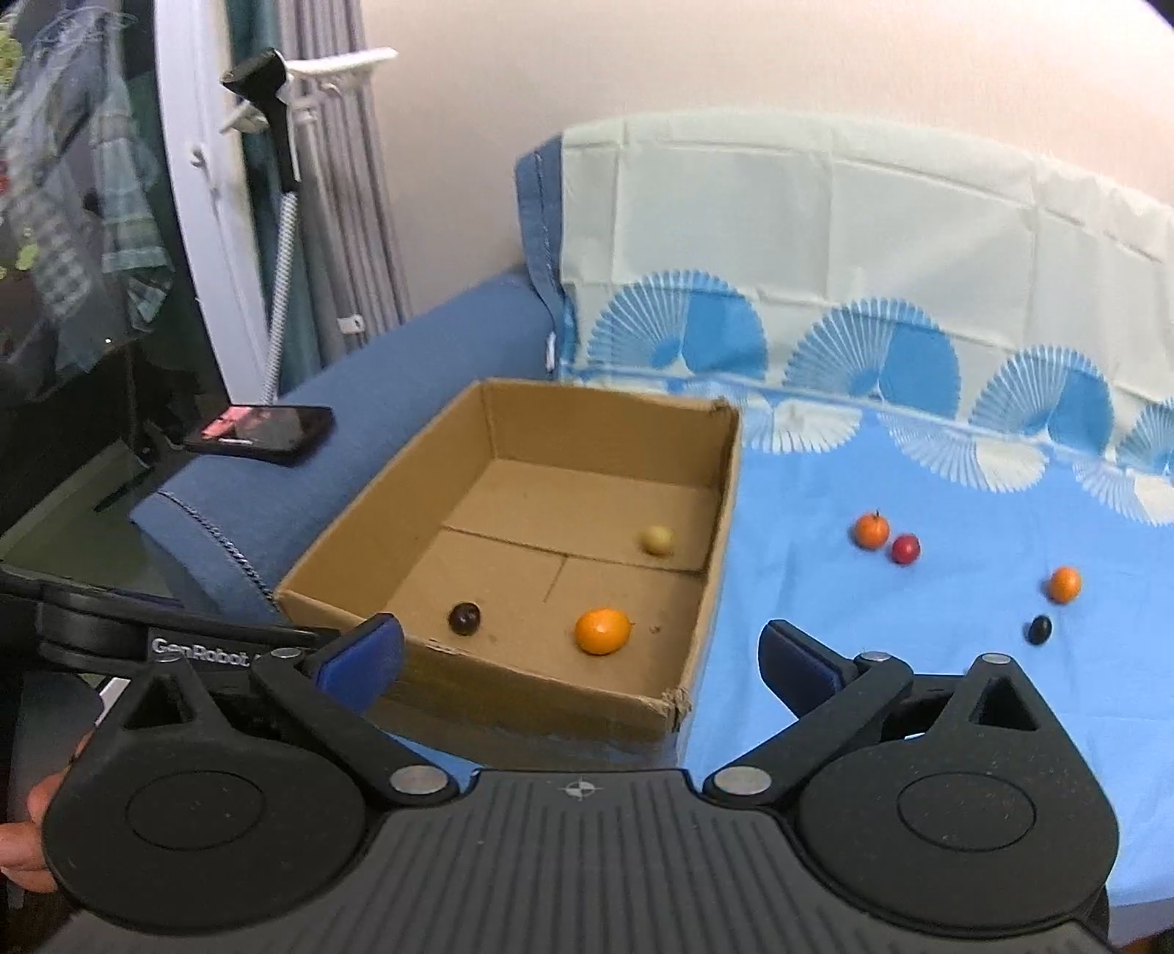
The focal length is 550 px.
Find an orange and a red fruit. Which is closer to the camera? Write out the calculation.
Orange: pixel (601, 630), depth ≈ 39.2 cm
Red fruit: pixel (907, 548), depth ≈ 47.4 cm
Comparison: 39.2 < 47.4
Closer to the camera: orange
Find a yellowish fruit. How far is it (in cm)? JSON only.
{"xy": [658, 541], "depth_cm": 49.5}
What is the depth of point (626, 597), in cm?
45.5
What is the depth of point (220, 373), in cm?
101.7
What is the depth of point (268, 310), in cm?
91.3
